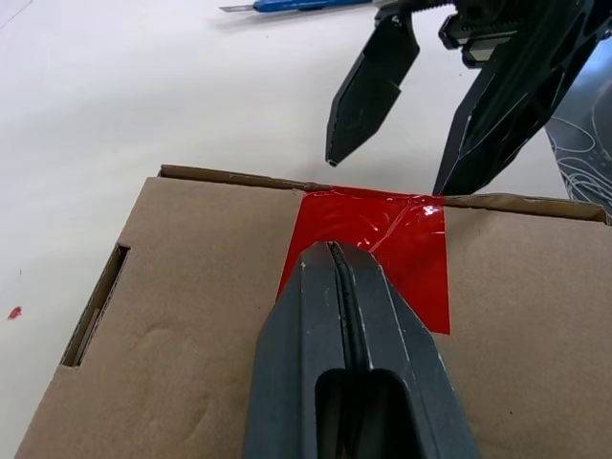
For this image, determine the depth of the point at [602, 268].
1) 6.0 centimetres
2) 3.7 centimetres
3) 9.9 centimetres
3
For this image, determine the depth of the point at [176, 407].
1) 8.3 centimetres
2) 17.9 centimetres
1
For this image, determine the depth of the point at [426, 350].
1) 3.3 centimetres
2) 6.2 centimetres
2
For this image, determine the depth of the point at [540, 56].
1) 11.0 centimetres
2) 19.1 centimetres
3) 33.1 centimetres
1
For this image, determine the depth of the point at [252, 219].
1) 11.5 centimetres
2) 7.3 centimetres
1
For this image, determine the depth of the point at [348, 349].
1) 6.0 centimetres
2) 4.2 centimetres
1
